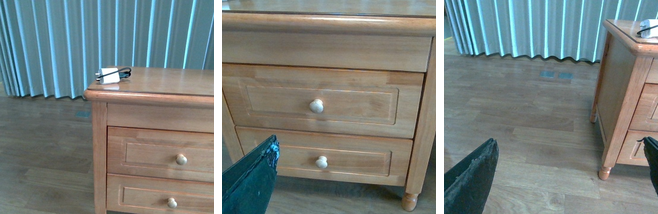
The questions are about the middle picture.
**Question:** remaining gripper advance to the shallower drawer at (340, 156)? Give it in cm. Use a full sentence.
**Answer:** The fingertips would draw level with the shallower drawer at (340, 156) after a forward move of 30.1 centimeters.

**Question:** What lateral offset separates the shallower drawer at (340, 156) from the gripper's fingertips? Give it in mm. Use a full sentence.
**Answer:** The left-right offset of the shallower drawer at (340, 156) with respect to the end effector is 34 millimeters left.

